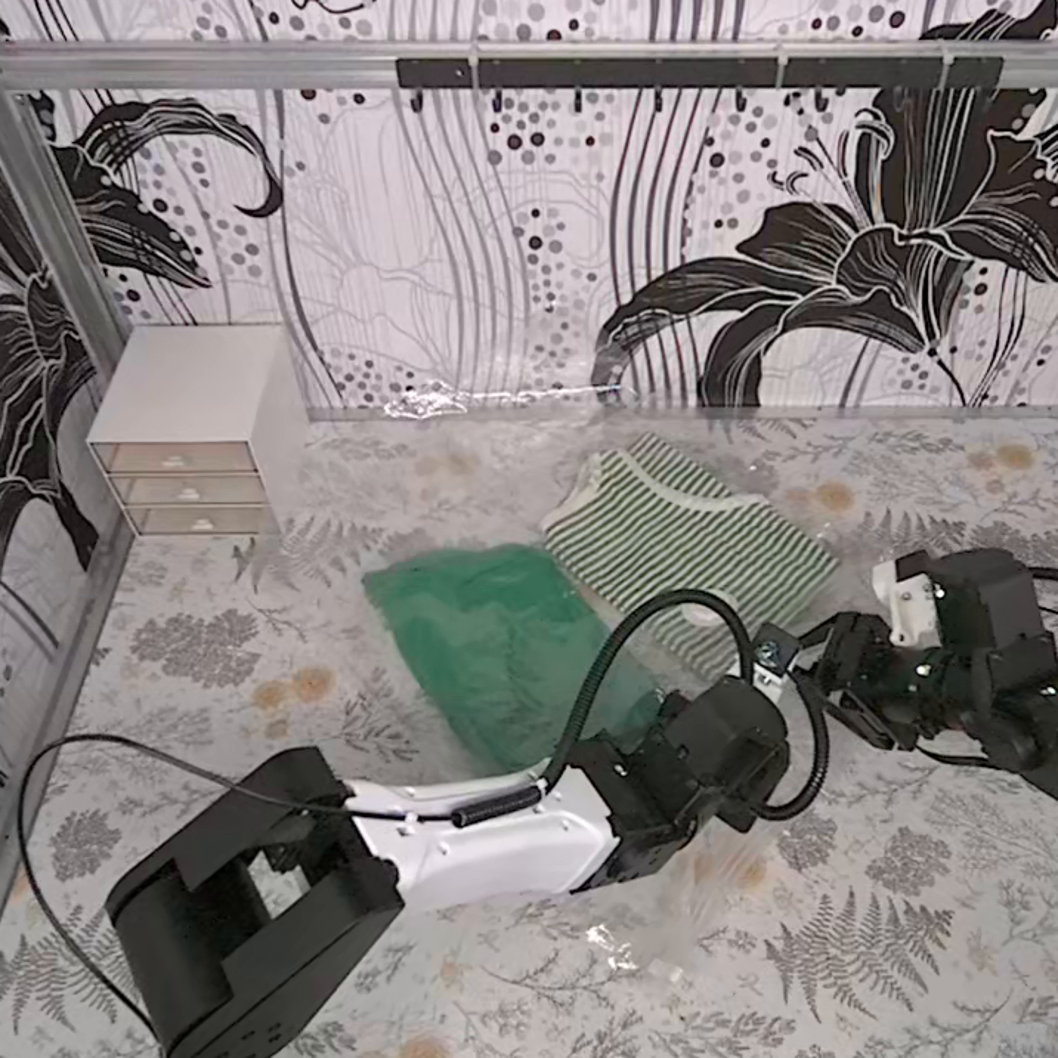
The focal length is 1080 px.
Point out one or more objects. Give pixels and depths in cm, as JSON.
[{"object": "white three-drawer organizer", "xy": [197, 429], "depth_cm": 102.5}]
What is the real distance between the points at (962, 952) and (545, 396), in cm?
71.9
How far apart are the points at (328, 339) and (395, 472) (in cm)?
16.6
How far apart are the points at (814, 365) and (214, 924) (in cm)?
92.7
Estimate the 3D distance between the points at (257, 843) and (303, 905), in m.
0.074
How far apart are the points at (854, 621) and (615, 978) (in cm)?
33.6
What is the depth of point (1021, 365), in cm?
123.4
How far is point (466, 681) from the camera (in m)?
0.994
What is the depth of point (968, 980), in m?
0.842
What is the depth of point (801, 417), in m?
1.237
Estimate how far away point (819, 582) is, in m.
1.068
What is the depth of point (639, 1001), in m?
0.833
